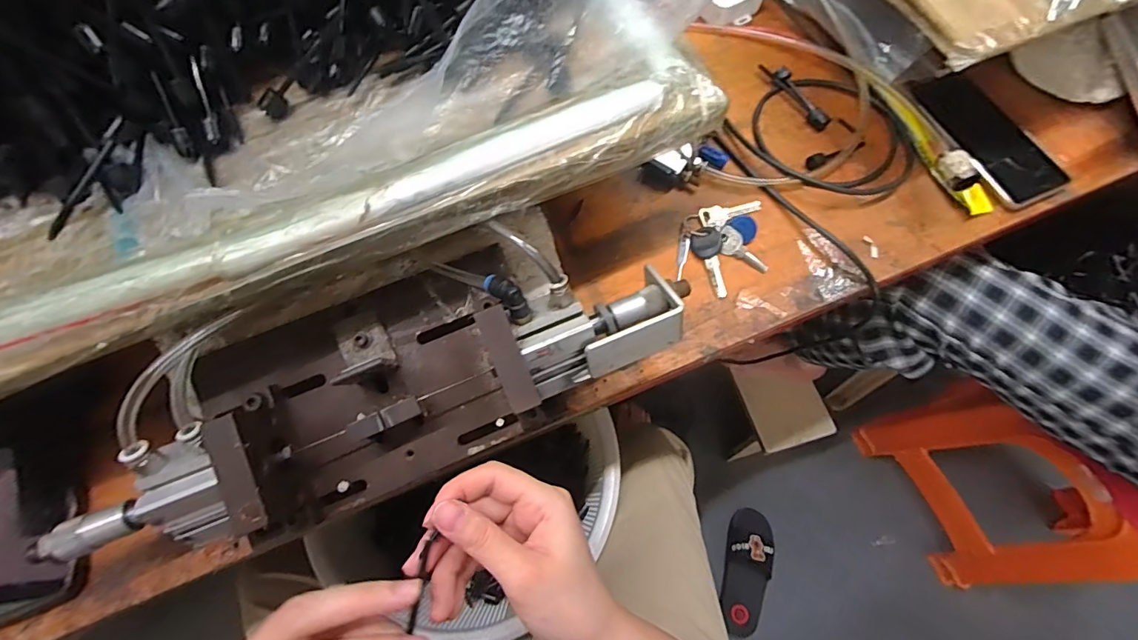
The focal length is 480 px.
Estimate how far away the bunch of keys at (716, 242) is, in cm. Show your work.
Endpoints: (720, 205), (720, 298)
Real size: about 8.7 cm
Apparent size = 298 - 205 = 93 px
Distance from the camera = focal length * real size / apparent size = 480 * 8.7 / 93 = 44.9 cm
